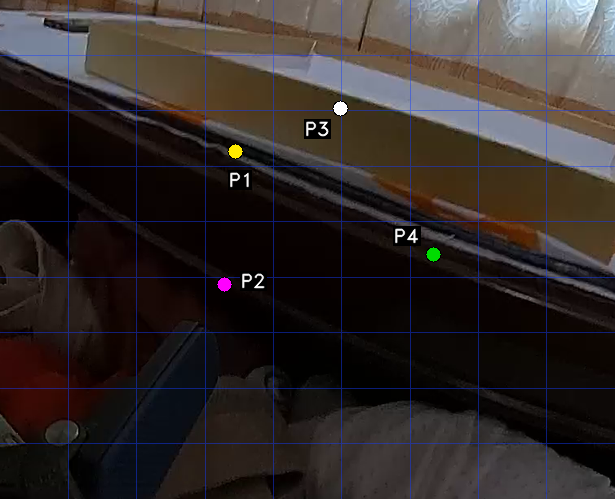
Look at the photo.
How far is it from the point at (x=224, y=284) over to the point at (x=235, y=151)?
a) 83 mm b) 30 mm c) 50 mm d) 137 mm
c

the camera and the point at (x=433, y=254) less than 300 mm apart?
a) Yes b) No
a

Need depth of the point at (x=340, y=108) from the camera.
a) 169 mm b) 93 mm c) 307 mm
a

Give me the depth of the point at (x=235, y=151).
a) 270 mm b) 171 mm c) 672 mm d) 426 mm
b

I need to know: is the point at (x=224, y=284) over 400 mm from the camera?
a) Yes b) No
b

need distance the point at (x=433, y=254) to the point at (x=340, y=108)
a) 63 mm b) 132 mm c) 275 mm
a

